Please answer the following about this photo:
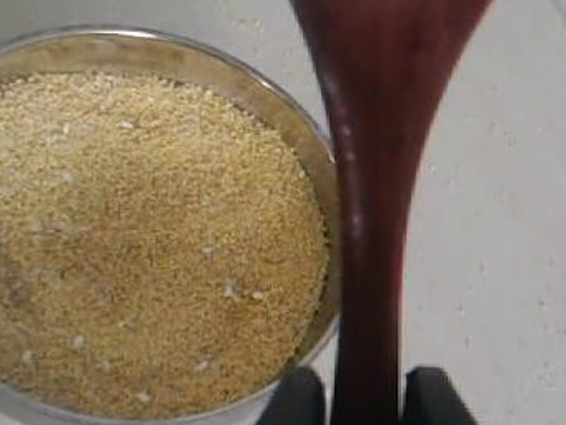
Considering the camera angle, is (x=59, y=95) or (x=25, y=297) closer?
(x=25, y=297)

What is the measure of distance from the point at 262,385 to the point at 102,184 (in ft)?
0.290

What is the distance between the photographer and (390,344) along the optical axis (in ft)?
0.333

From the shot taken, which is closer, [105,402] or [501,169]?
[105,402]

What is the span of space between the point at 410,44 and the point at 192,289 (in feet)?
0.606

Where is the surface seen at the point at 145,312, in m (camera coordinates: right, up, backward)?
(-0.043, -0.031, -0.265)

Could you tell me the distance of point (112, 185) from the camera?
0.941ft

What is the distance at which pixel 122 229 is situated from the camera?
0.279 metres

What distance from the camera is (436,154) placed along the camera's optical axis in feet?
1.268

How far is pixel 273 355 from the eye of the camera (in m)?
0.261

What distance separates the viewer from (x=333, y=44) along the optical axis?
0.097m

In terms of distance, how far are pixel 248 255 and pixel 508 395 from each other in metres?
0.131

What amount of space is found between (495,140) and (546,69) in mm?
71

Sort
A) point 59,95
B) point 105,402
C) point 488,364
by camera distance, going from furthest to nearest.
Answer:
point 488,364, point 59,95, point 105,402

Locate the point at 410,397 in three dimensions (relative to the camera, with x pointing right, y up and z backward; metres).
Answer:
(0.016, -0.024, -0.105)

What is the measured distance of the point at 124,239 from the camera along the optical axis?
10.93 inches

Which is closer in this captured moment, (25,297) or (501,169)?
(25,297)

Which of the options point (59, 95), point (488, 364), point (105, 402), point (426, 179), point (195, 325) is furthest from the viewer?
point (426, 179)

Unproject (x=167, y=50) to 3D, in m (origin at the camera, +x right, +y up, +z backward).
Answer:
(-0.040, 0.056, -0.290)

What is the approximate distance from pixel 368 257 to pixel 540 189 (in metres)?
0.317

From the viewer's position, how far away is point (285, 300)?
0.891 feet

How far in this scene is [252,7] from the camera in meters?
0.402

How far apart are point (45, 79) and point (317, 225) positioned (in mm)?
102
